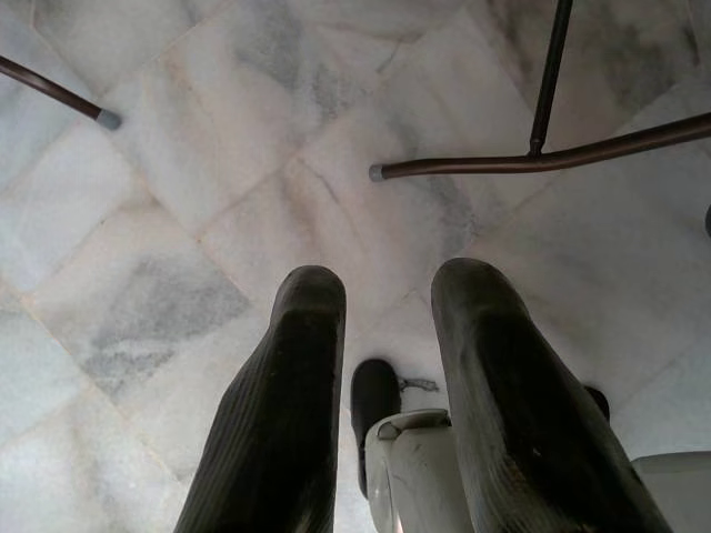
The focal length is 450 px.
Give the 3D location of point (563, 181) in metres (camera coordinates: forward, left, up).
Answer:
(0.697, -0.317, 0.129)

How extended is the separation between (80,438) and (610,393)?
2.532 feet

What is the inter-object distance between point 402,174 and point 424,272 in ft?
0.486

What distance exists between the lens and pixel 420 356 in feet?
2.181

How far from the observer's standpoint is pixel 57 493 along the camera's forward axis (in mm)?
644

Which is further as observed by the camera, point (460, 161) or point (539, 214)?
point (539, 214)

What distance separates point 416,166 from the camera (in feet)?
2.112

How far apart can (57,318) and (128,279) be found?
118mm

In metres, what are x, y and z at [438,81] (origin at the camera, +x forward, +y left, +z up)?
(0.712, -0.126, 0.289)

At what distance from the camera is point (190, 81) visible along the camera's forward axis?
0.708m

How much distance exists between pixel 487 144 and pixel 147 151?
0.525 meters

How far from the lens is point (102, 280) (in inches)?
26.53

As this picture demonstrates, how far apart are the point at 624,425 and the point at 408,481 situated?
54.5cm

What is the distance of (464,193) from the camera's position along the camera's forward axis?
27.29 inches

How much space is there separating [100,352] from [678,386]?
2.775 feet

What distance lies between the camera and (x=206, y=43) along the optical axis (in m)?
0.716

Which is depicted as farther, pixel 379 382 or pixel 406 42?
pixel 406 42

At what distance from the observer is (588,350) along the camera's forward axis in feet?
2.184

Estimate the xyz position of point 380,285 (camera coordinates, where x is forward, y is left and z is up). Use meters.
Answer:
(0.676, -0.033, -0.031)

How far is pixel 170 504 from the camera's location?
2.114 feet
